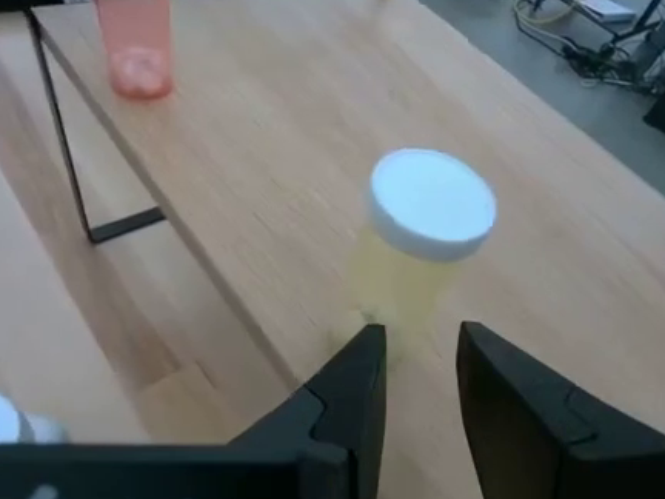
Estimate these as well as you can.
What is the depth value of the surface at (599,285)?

about 0.177 m

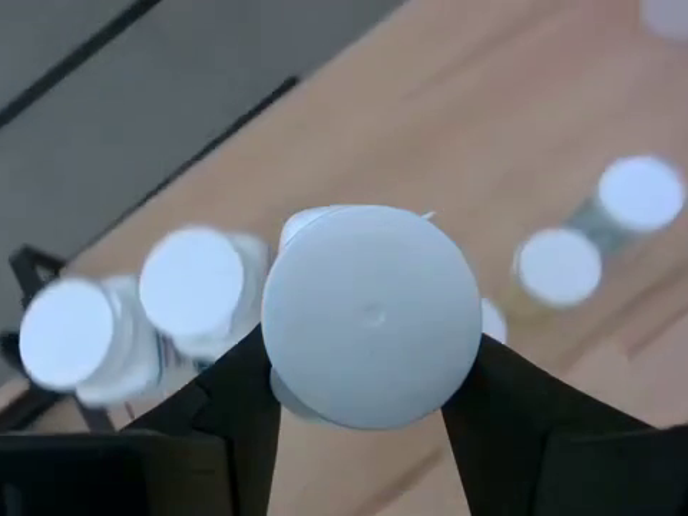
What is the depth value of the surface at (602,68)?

about 0.239 m

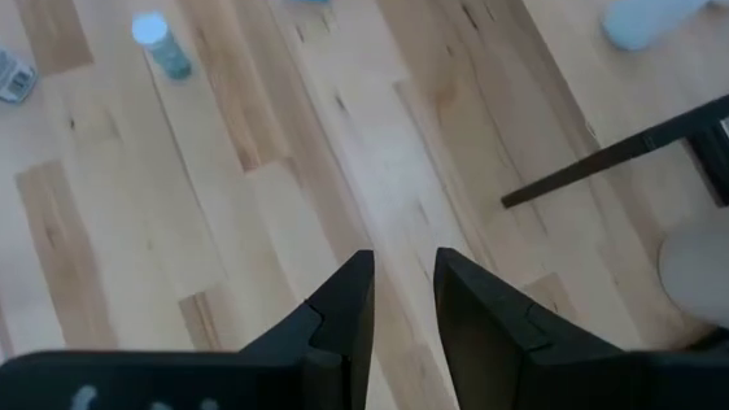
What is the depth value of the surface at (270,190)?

about 0.364 m

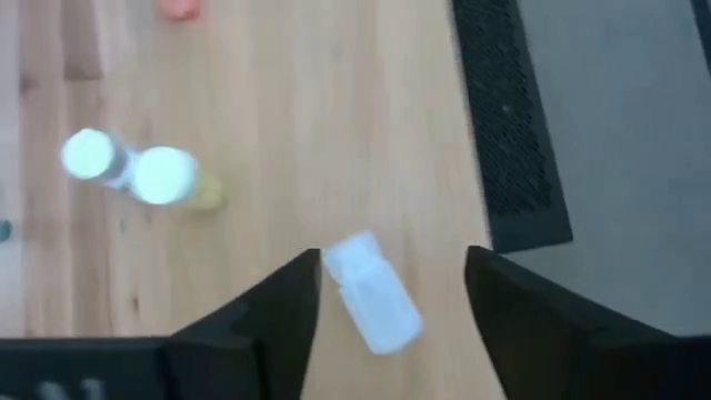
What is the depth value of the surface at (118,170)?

about 0.291 m

